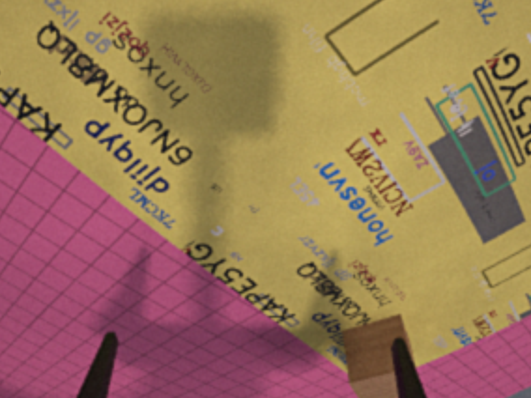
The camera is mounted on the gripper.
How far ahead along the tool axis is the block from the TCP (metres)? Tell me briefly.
For the fingertips to be even with the block, the arm must advance 0.053 metres.
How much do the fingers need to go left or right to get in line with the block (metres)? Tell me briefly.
Laterally, the block lies away from the gripper tips by 0.070 metres to the right.
